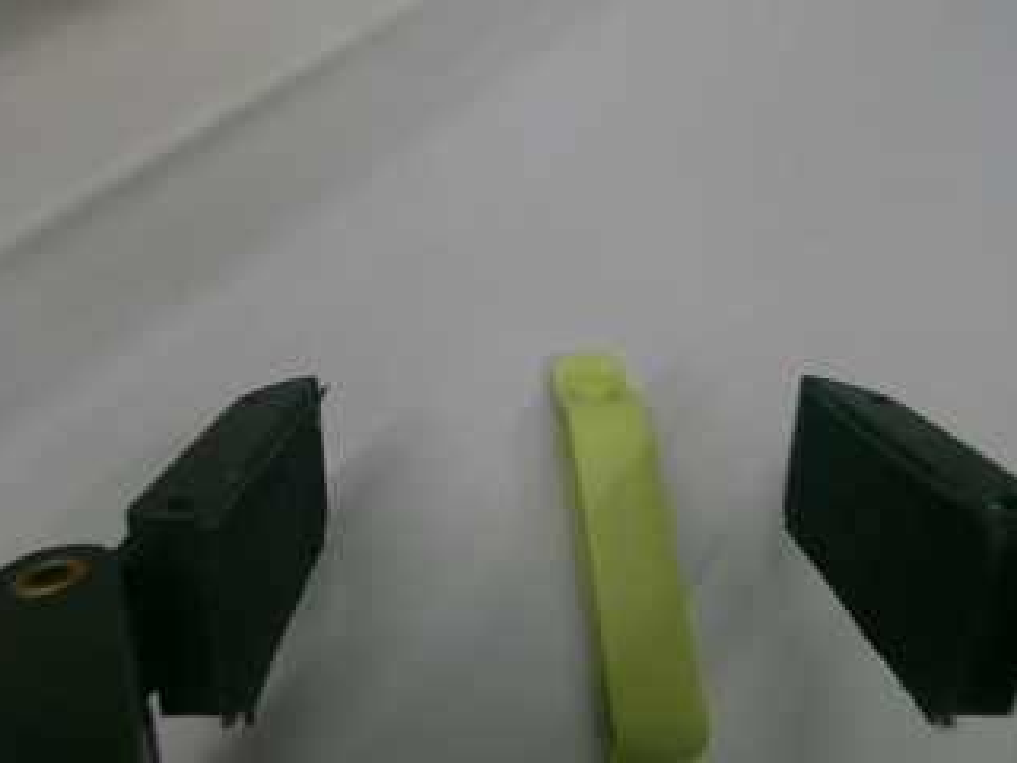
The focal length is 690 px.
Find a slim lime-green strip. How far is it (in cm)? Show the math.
Pixel: (630, 573)
Edges: (580, 564), (674, 551)
Apparent span = √((674 − 580)² + (564 − 551)²) = 95 px
Real span ≈ 1.4 cm
Depth = focal length × real span / apparent span = 690 × 1.4 / 95 = 10.2 cm
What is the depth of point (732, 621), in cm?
11.0
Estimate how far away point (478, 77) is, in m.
0.163
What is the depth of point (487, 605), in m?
0.108
